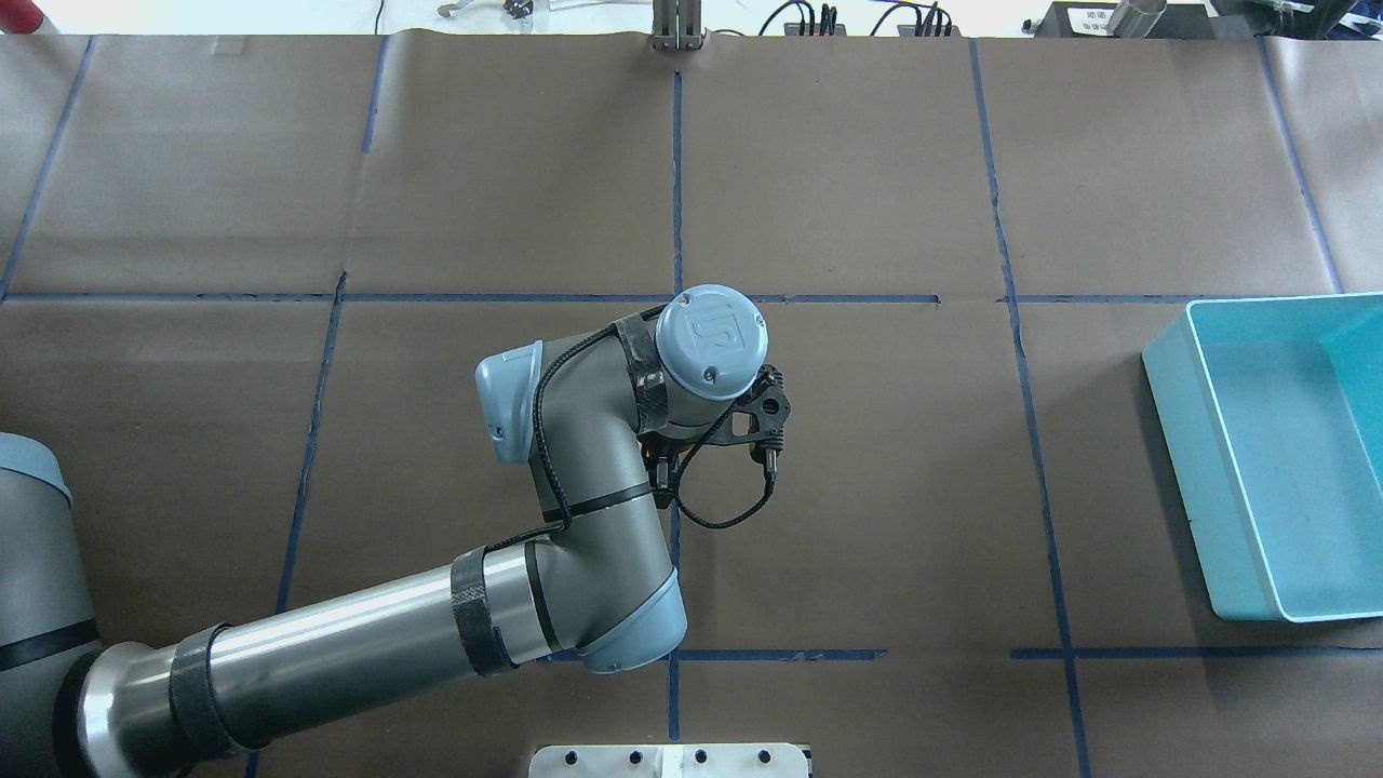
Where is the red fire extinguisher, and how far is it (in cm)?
(16, 16), 114.1 cm
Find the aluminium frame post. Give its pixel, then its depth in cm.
(675, 25), 99.2 cm
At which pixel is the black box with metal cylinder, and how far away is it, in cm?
(1089, 18), 109.7 cm
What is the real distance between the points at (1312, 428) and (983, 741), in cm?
51.6
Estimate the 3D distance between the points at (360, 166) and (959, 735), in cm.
95.0
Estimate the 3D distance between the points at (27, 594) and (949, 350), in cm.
83.5
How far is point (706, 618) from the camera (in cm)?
76.4
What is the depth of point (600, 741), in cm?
71.8
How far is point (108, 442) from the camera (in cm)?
82.6
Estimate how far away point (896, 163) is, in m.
0.974
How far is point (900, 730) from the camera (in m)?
0.734
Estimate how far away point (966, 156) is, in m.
0.974
